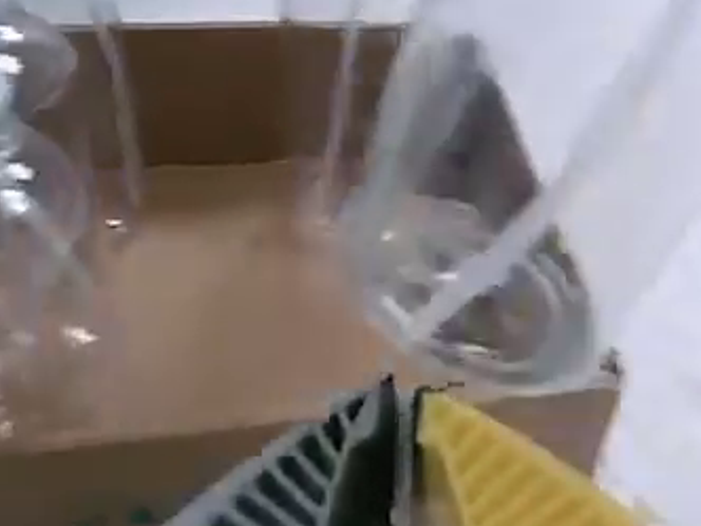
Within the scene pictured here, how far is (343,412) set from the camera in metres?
0.119

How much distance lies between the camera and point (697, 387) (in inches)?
11.79

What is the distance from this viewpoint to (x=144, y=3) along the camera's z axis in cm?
44.7

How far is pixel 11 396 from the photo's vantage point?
26.2 cm
